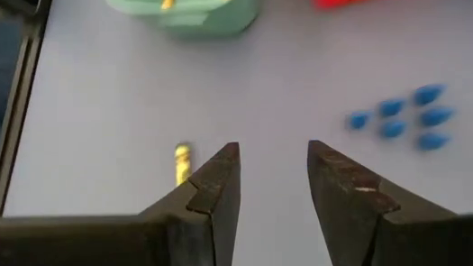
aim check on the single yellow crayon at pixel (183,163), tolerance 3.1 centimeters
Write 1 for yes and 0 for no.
0
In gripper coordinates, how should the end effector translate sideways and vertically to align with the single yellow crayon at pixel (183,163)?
Left 5.6 centimeters, down 5.4 centimeters.
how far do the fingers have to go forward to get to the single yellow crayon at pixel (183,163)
About 8.9 centimeters.
